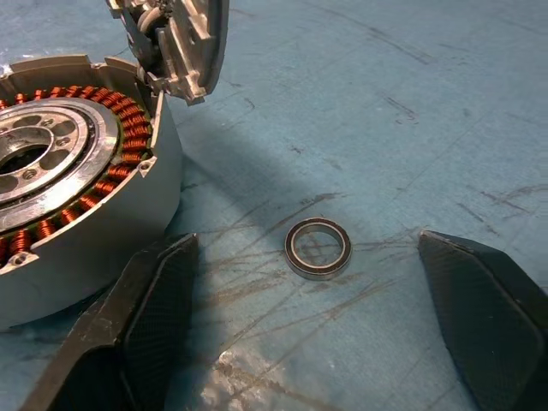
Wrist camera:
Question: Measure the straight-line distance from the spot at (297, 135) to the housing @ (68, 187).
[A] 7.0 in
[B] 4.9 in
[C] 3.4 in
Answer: C

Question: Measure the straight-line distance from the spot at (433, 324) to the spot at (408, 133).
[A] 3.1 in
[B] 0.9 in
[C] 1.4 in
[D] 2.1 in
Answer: A

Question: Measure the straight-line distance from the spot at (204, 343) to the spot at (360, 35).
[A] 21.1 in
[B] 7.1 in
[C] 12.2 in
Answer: B

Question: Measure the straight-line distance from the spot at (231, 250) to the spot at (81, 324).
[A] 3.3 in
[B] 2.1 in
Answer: B

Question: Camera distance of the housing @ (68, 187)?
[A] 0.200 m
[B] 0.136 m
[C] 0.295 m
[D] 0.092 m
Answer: D

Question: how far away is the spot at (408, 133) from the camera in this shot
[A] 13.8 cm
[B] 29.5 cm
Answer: A

